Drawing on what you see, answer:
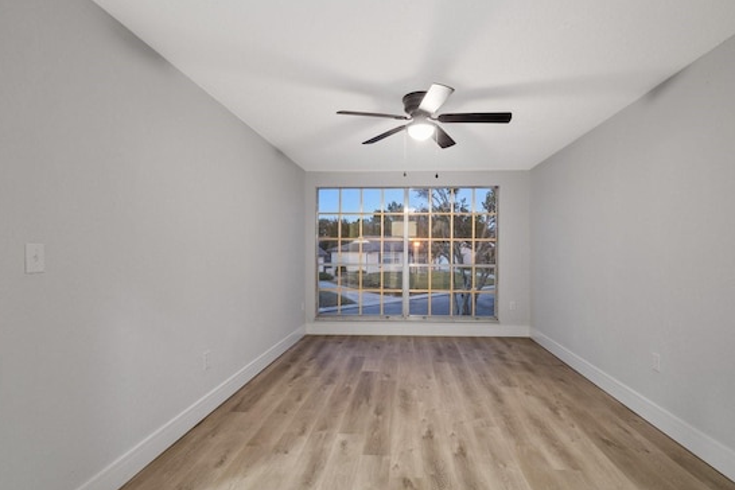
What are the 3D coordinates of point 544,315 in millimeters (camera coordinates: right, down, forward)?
(2328, 926, 4328)

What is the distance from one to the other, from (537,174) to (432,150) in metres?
1.75

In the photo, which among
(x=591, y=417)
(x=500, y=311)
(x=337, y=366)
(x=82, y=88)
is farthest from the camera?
(x=500, y=311)

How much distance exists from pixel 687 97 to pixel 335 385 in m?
3.39

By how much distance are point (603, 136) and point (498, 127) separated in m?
0.94

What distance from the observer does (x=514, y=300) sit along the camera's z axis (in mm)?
4847

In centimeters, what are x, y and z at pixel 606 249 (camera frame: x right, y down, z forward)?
(216, 4, 295)

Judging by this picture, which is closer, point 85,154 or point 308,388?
point 85,154

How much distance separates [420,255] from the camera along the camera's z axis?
17.0 feet

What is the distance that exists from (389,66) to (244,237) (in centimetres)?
200

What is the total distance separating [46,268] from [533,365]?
3955mm

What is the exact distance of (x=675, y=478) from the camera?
5.63 ft

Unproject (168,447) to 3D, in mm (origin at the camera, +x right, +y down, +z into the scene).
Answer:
(-1221, 1261, 2205)

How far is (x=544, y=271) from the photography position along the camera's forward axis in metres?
4.33

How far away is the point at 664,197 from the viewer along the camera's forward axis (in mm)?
2264

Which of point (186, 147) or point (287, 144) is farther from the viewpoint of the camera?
point (287, 144)

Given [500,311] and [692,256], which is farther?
[500,311]

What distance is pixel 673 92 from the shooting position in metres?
2.18

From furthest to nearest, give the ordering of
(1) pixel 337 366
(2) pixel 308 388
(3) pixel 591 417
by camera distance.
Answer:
(1) pixel 337 366
(2) pixel 308 388
(3) pixel 591 417

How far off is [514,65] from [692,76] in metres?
1.10

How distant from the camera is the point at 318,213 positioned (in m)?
5.29

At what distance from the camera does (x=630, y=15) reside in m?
1.63

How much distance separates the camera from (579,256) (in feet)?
11.3
